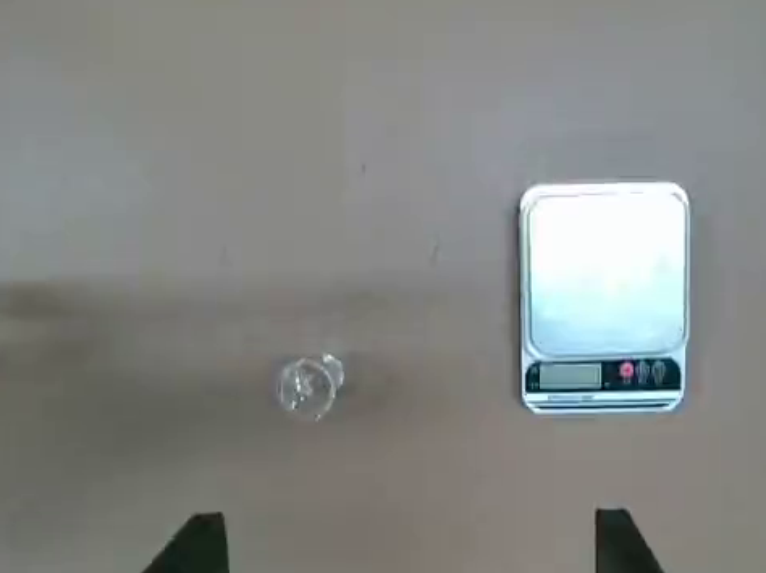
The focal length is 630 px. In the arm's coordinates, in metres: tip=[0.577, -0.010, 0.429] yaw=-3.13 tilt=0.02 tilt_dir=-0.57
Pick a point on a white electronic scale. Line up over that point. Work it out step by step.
White electronic scale: pixel (605, 299)
Spot straight below the gripper: (451, 306)
Error right in the image ≈ 0.133 m
Error up in the image ≈ 0.009 m
Image right, in the arm's axes = (cos(yaw), sin(yaw)) = (cos(-3.13), sin(-3.13)) = (-1.000, -0.012)
Image up, in the arm's axes = (-sin(yaw), cos(yaw)) = (0.012, -1.000)
Move = error right × image right + error up × image up = 0.133 × (-1.000, -0.012) + 0.009 × (0.012, -1.000) = (-0.133, -0.011) m
New position = tip + move = (0.577, -0.010) + (-0.133, -0.011) = (0.444, -0.021) m
Distance to move = √((-0.133)² + (-0.011)²) = 0.133 m
Lined up to begin with (within 0.02 m)? 0.133 ≥ 0.02, so no
